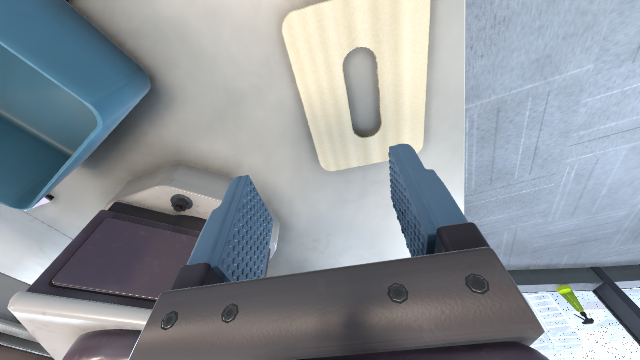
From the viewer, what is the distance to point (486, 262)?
5.8cm

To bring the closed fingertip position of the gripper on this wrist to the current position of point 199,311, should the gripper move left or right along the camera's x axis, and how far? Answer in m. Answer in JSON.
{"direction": "left", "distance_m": 0.035}

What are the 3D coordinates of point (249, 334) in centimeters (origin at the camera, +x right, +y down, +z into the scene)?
(-1.7, 3.7, 5.8)

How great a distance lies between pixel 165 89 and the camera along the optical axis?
0.254m

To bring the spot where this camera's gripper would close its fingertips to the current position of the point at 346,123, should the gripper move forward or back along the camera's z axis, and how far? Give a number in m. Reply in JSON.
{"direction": "forward", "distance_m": 0.143}

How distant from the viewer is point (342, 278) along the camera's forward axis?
0.207ft

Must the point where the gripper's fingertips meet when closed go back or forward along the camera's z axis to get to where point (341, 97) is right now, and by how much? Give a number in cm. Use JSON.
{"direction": "forward", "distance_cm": 12.4}

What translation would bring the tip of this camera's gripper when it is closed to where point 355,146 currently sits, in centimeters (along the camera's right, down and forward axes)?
(4.1, -4.5, 16.3)

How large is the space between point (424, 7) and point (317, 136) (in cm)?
15.5

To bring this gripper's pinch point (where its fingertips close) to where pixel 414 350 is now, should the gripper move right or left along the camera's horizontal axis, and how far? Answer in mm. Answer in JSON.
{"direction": "right", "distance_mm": 18}

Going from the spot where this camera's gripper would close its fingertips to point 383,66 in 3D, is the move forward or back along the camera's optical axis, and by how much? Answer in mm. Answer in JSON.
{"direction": "forward", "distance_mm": 104}

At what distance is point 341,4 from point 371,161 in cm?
17.1

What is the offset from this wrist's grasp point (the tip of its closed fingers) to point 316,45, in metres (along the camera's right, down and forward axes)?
(-0.005, -0.129, 0.092)

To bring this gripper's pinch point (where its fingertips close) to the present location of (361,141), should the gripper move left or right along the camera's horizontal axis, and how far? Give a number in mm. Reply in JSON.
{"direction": "right", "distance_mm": 48}

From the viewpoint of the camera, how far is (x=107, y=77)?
0.198m

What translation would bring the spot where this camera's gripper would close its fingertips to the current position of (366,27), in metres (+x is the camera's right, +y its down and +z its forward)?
(0.039, -0.140, 0.083)

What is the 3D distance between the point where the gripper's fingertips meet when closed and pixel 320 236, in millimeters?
306

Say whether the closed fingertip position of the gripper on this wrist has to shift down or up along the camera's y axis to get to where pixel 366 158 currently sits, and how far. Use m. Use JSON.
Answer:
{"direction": "up", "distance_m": 0.032}

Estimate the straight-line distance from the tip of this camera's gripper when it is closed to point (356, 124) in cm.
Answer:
17.3

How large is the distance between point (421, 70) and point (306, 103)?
4.72 inches
